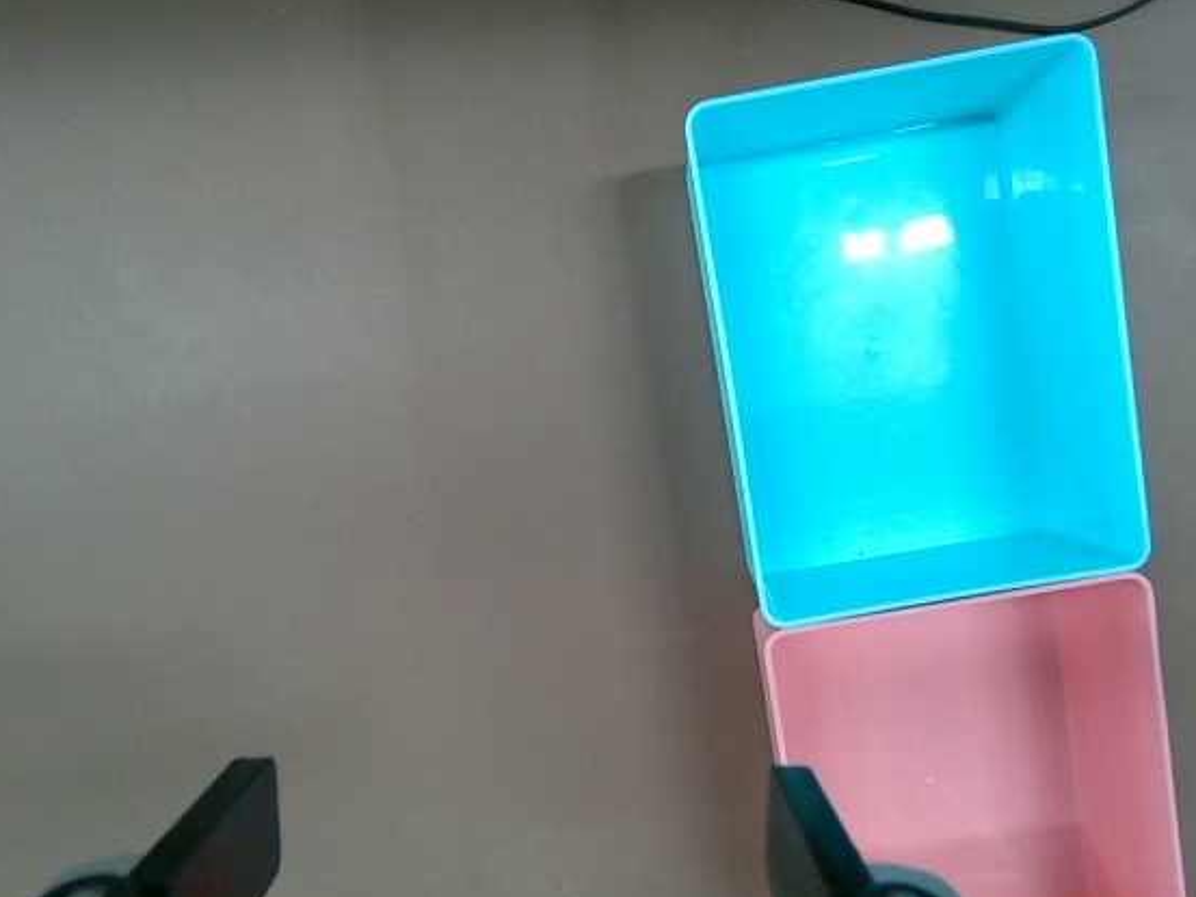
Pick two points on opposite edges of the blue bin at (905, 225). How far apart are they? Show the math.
Actual size ≈ 32.7 cm
Edge pixels: (884, 71), (965, 594)
Size in pixels = sqrt((965 - 884)^2 + (594 - 71)^2) = 529 px
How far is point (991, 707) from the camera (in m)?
0.62
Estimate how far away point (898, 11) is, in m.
0.58
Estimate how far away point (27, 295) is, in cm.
61.2
